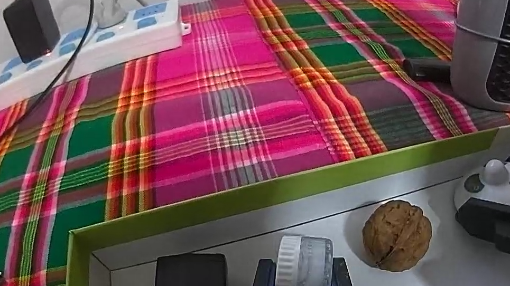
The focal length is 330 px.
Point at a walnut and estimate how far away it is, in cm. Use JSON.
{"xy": [397, 236], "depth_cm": 12.2}
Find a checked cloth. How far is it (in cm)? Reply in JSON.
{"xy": [216, 102], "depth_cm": 20.6}
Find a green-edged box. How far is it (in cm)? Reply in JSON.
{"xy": [216, 199], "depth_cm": 11.8}
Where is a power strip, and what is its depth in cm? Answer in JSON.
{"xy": [90, 54], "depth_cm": 22.8}
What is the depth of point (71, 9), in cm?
31.7
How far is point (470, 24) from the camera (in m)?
0.166
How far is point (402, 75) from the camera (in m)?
0.234
